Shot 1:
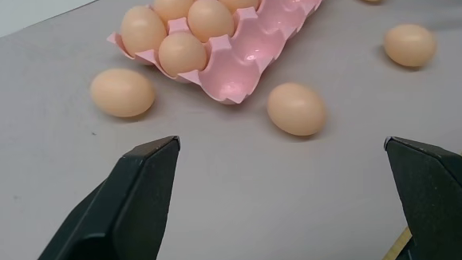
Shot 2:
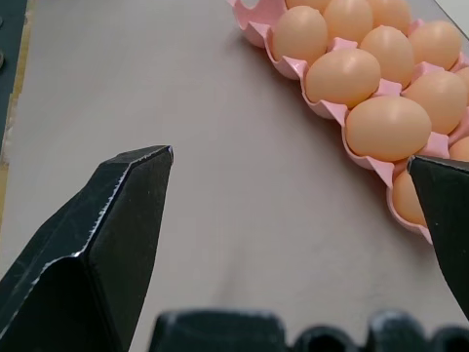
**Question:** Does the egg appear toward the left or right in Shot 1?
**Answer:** left

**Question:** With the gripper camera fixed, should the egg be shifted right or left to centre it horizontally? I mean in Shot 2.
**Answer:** left

